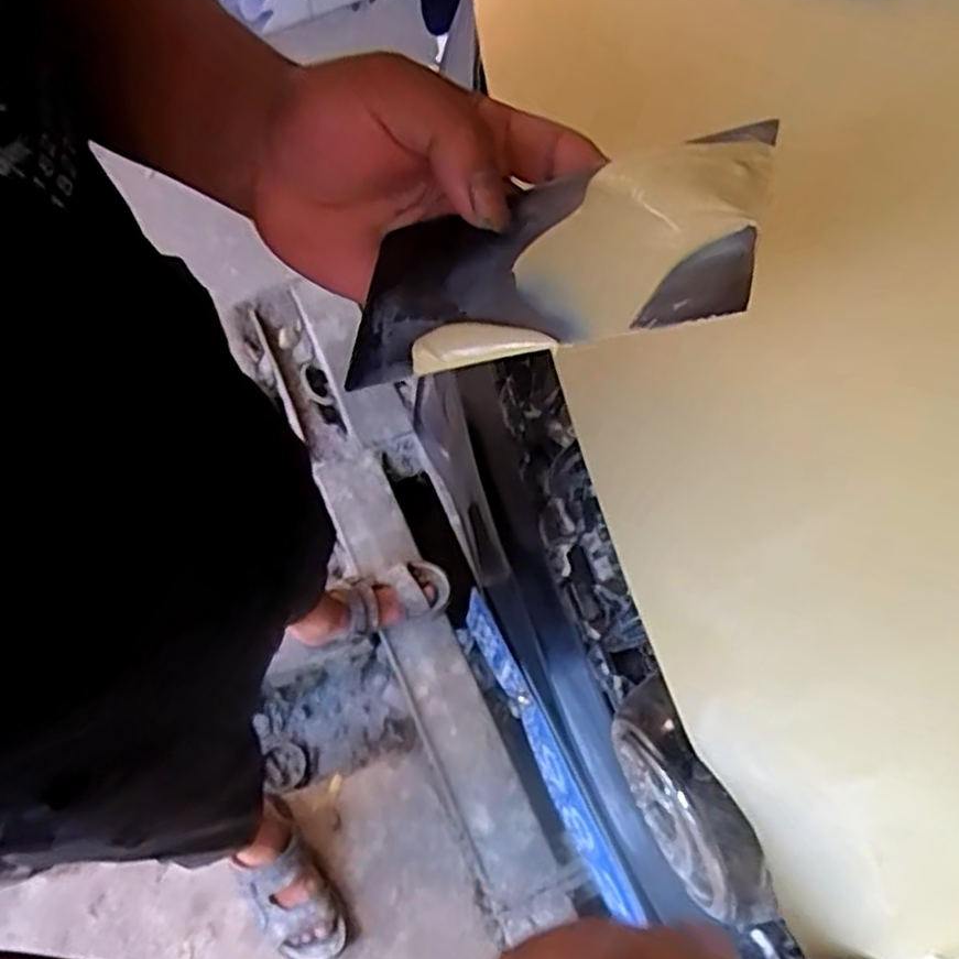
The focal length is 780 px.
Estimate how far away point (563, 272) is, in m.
0.234
